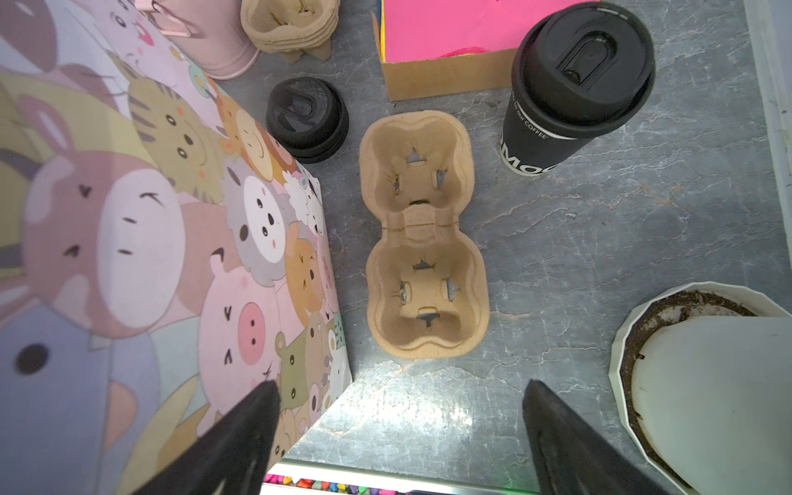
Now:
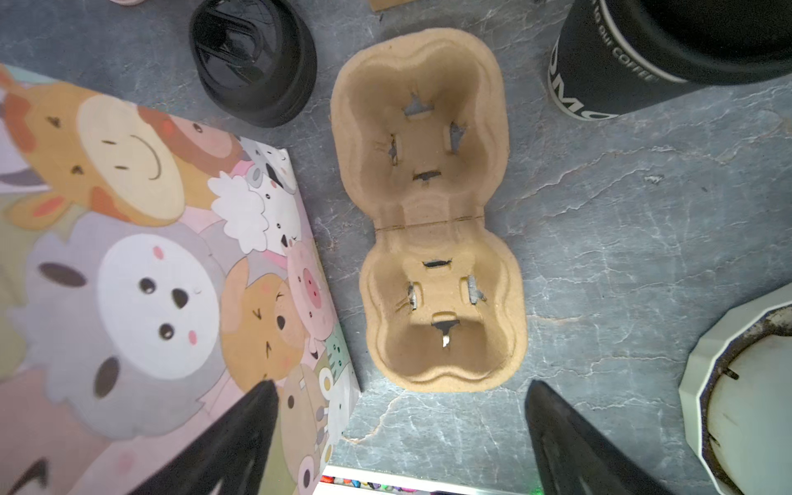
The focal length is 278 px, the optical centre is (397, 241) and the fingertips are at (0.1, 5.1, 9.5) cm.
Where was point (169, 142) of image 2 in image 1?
[267, 144]
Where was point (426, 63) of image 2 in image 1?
[424, 129]
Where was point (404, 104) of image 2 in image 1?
[407, 155]
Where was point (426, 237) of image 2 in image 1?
[418, 234]
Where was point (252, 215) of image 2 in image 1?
[301, 202]
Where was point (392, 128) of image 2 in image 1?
[397, 170]
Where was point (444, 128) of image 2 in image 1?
[432, 173]
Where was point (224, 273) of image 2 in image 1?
[288, 222]
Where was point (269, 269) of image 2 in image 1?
[308, 238]
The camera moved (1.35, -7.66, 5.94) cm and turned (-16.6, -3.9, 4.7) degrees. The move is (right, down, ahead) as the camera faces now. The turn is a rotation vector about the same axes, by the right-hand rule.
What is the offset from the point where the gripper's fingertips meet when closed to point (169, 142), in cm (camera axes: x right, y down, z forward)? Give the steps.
Match in image 1: (267, 144)
Lens distortion: small
With the camera's turn undone = (267, 144) rotated by (16.6, 3.9, -4.7) degrees = (260, 58)
Disparity in x = 260 − 169 = 91 px
Pixels from centre = 260 − 397 = -137 px
Depth = (focal length × move right − pixels from centre × move ahead) / disparity = (278 × 1.35 − (-137) × 5.94) / 91 = (375.3 − (-813.78)) / 91 = 1189.08 / 91 = 13.1 cm
Right of the camera ≈ -10.8 cm
Down from the camera ≈ -4.3 cm
From the fingertips = (right, down, depth) − fingertips = (-10.8, -4.3, 13.1) − (0.1, 5.1, 9.5) = (-10.9, -9.4, 3.6) cm
Would the fingertips close on that exact spot? no
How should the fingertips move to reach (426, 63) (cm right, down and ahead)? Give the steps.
Match in image 1: (424, 129)
Lens distortion: small
With the camera's turn undone = (424, 129) rotated by (16.6, 3.9, -4.7) degrees = (435, 15)
Disparity in y = 15 − 63 = -48 px
Pixels from centre = 15 − 241 = -226 px
Depth = (focal length × move down − pixels from centre × move ahead) / disparity = (278 × (-7.66) − (-226) × 5.94) / (-48) = (-2129.48 − (-1342.44)) / (-48) = -787.04 / (-48) = 16.4 cm
Right of the camera ≈ 1.7 cm
Down from the camera ≈ -9.7 cm
From the fingertips = (right, down, depth) − fingertips = (1.7, -9.7, 16.4) − (0.1, 5.1, 9.5) = (1.6, -14.8, 6.9) cm
Would the fingertips close on that exact spot? no
